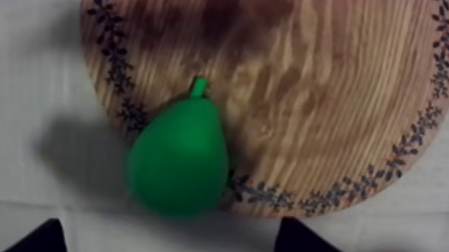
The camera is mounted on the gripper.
Query: To slide the round wooden board at (328, 68) away from the centre of the photo, which side of it should I push, left or right?
a) right
b) left
Result: b
Query: Suppose the picture is rotated 270 degrees counterclockwise. Is the round wooden board at (328, 68) then in the bottom or top half?
a) top
b) bottom
Result: b
